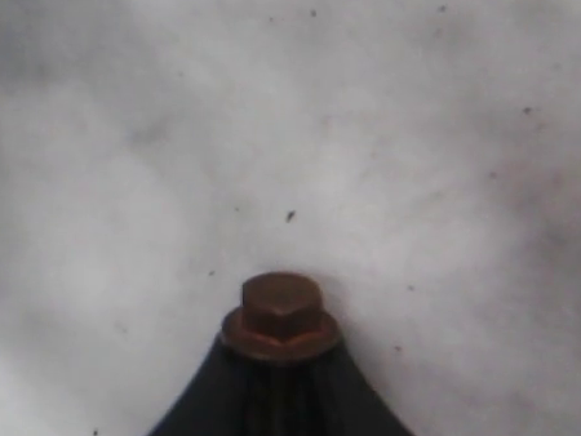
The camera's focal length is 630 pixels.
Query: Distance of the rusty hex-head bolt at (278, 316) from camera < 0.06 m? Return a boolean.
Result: False
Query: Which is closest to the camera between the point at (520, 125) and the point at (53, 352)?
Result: point at (520, 125)
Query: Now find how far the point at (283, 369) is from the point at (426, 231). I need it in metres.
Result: 0.033
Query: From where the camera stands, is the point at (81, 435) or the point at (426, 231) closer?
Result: point at (426, 231)
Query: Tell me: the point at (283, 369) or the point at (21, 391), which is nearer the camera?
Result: point at (283, 369)
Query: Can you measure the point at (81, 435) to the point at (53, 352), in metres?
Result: 0.020
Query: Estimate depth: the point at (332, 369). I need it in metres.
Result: 0.104
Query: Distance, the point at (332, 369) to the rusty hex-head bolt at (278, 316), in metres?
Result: 0.012
